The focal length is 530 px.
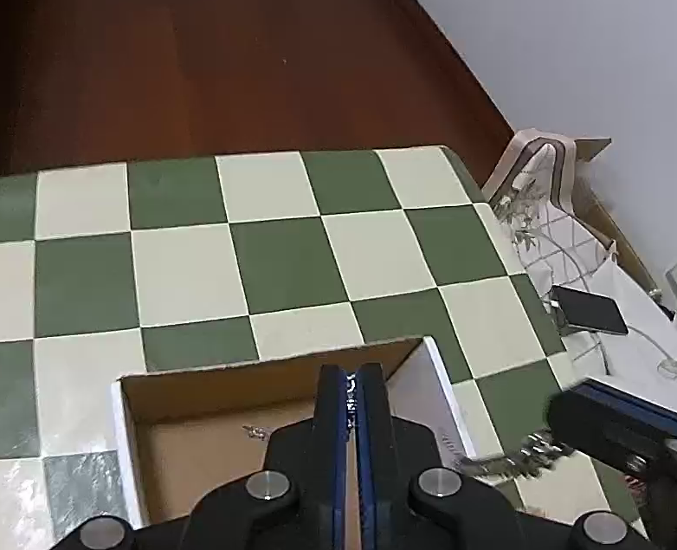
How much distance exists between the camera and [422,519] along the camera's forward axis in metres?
0.08

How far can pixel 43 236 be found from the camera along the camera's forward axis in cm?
34.2

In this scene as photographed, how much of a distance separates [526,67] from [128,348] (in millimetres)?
1094

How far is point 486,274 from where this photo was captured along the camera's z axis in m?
0.43

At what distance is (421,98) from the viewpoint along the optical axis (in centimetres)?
130.4

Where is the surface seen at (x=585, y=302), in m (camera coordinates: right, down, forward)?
(0.388, 0.048, 0.772)

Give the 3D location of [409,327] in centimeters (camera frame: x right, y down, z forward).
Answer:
(5.2, 3.9, 38.5)

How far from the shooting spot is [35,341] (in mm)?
303

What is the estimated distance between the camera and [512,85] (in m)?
1.16

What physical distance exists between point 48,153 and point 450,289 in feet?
2.80

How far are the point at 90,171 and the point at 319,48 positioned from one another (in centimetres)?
106.5

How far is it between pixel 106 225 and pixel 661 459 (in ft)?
1.20

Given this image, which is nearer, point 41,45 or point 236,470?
point 236,470

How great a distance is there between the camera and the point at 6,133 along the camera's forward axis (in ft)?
2.96

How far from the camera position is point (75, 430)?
0.28 metres

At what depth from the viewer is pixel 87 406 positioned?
0.29 m

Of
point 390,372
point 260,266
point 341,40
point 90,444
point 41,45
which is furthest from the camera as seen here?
point 341,40

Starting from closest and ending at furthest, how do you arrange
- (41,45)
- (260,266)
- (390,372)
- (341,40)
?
(390,372)
(260,266)
(41,45)
(341,40)

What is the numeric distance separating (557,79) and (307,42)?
658 mm

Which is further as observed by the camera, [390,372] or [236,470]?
[390,372]

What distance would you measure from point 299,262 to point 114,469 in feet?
0.65

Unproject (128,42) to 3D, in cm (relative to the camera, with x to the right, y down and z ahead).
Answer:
(-51.9, -56.2, 113.9)

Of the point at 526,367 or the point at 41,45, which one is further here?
the point at 41,45
